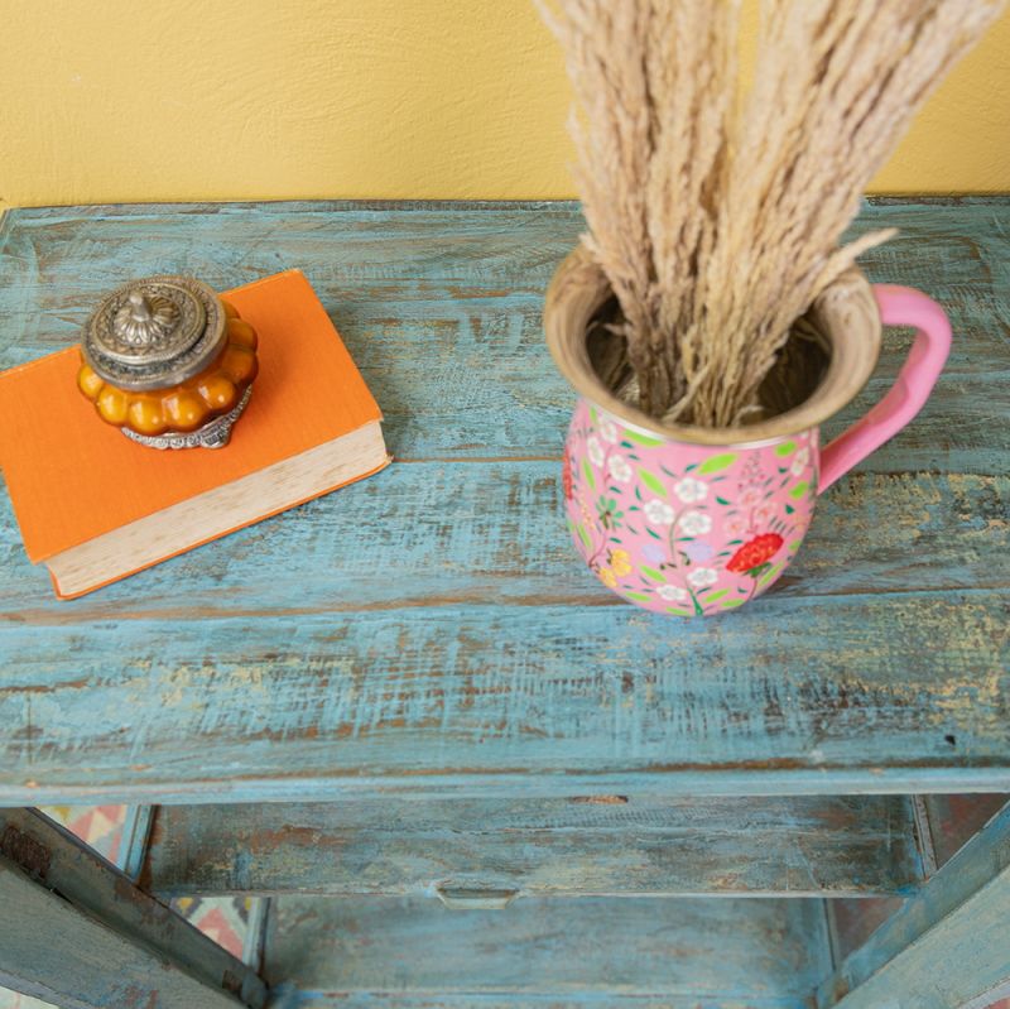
Input: Camera distance of the pink ceramic mug? Use centimetres. Tell me briefly.
Output: About 59.8 centimetres from the camera.
Input: Is it more than 140 centimetres from the camera to the ornate metal lid?
Output: no
Input: how much further is the point at x=524, y=27 than the mug rim at x=822, y=404 from the cam
Use centimetres. Tell me briefly.
Output: 24.6 centimetres more distance.
Input: How far away does the mug handle sit from the point where this was shot? Use centimetres. Tell me briefly.
Output: About 62.3 centimetres from the camera.
Input: Is the camera closer to the point at x=707, y=114 than to the point at x=362, y=459?
Output: yes
Input: Depth of the point at x=727, y=297 from the viewer? Use centimetres. Tell me briefly.
Output: Estimated at 57.7 centimetres.
Input: Not the pixel distance, the real one: how far is the pink ceramic mug at x=722, y=477 from the mug handle at x=904, y=383? Use centimetres. Tell me briefly.
Output: About 9.7 centimetres apart.
